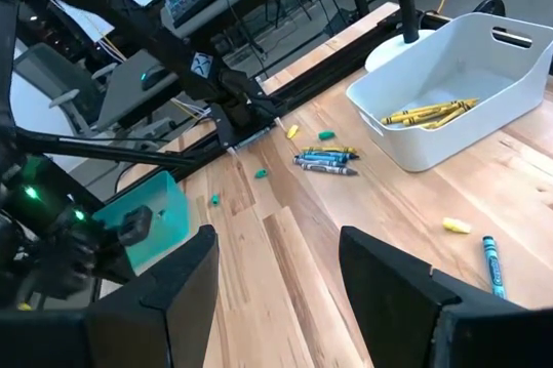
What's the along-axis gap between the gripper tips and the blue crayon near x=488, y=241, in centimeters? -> 17.7 centimeters.
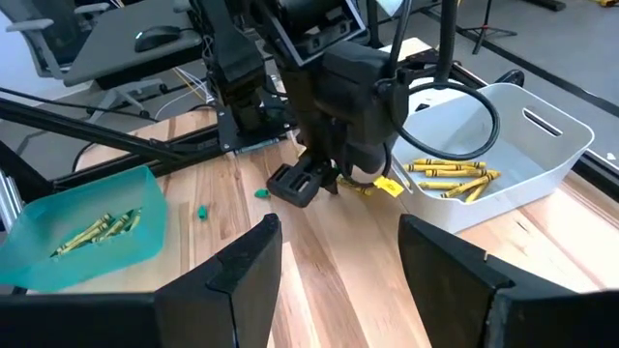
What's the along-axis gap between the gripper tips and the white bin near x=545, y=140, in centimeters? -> 26.8 centimeters.
